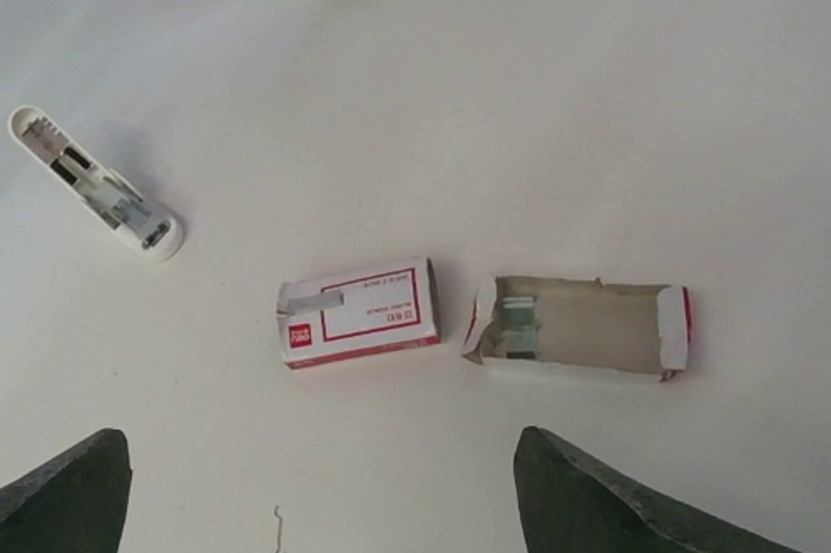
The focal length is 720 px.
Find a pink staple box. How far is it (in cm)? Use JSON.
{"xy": [361, 313], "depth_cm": 30.3}
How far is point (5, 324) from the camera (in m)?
0.404
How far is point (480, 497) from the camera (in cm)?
26.5
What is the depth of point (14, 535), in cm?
9.3
